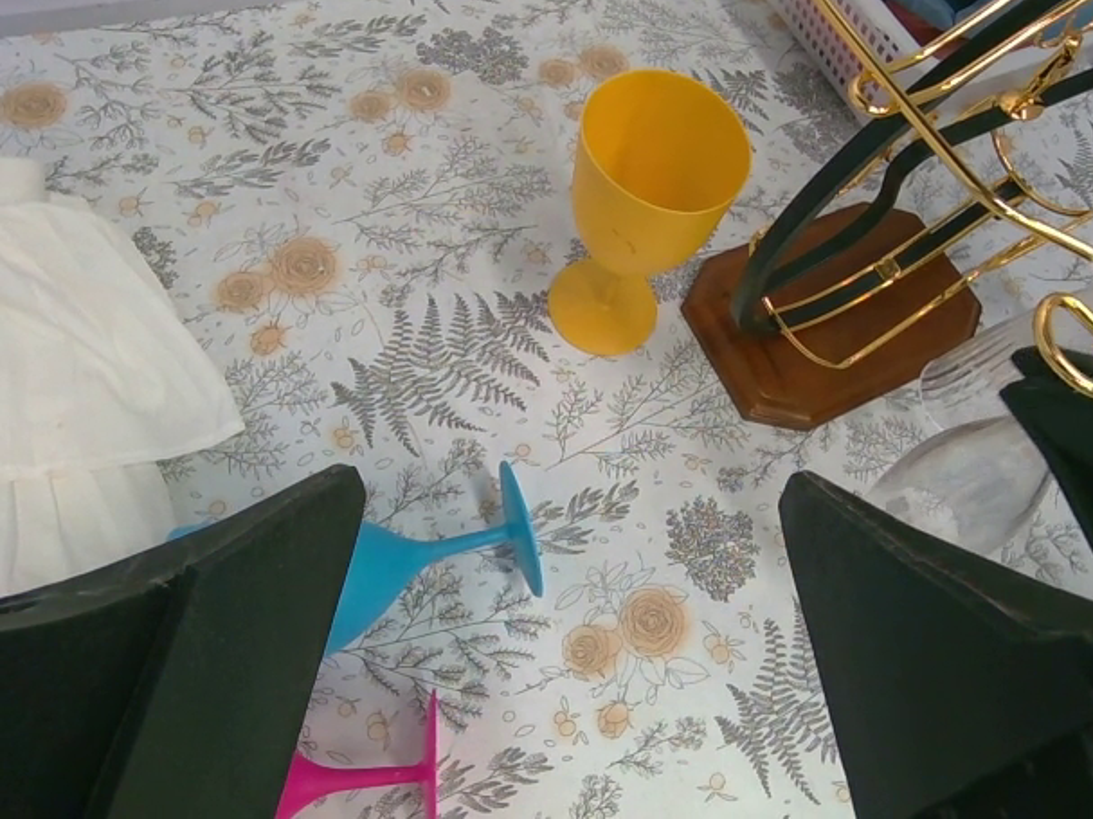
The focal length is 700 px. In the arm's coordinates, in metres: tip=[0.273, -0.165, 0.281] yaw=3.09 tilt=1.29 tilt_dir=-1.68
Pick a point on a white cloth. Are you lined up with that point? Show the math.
White cloth: pixel (110, 387)
Going straight down, the gripper lands at: (489, 616)
Error right in the picture ≈ -0.216 m
Error up in the picture ≈ 0.115 m
Picture right, in the arm's axes = (cos(yaw), sin(yaw)) = (cos(3.09), sin(3.09)) = (-0.999, 0.052)
Picture up, in the arm's axes = (-sin(yaw), cos(yaw)) = (-0.052, -0.999)
Move = error right × picture right + error up × picture up = -0.216 × (-0.999, 0.052) + 0.115 × (-0.052, -0.999) = (0.210, -0.126) m
Goal = tip + move = (0.273, -0.165) + (0.210, -0.126) = (0.483, -0.291) m
Length of the move = √(0.210² + (-0.126)²) = 0.245 m
Lined up (within 0.02 m)? 0.245 ≥ 0.02, so no
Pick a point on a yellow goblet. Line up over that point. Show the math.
Yellow goblet: pixel (661, 152)
Going straight down, the gripper lands at: (489, 616)
Error right in the picture ≈ 0.073 m
Error up in the picture ≈ 0.225 m
Picture right, in the arm's axes = (cos(yaw), sin(yaw)) = (cos(3.09), sin(3.09)) = (-0.999, 0.052)
Picture up, in the arm's axes = (-sin(yaw), cos(yaw)) = (-0.052, -0.999)
Move = error right × picture right + error up × picture up = 0.073 × (-0.999, 0.052) + 0.225 × (-0.052, -0.999) = (-0.085, -0.221) m
Goal = tip + move = (0.273, -0.165) + (-0.085, -0.221) = (0.188, -0.386) m
Length of the move = √((-0.085)² + (-0.221)²) = 0.237 m
Already lined up (within 0.02 m)? 0.237 ≥ 0.02, so no
